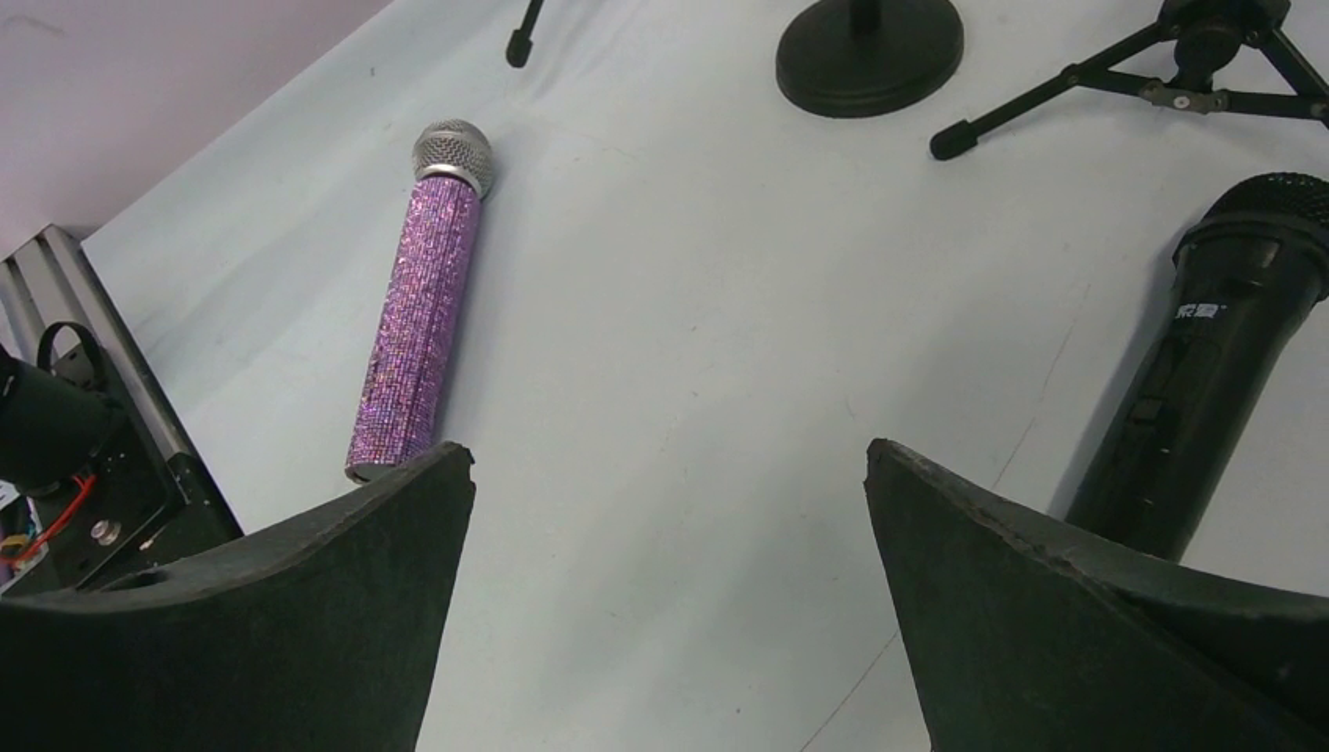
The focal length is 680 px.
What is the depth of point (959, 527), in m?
0.103
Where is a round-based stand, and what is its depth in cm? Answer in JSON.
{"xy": [870, 54], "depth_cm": 39.3}
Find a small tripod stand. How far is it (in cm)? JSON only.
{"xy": [1210, 46], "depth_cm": 27.5}
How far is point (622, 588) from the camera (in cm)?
28.6
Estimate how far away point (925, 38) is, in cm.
38.8
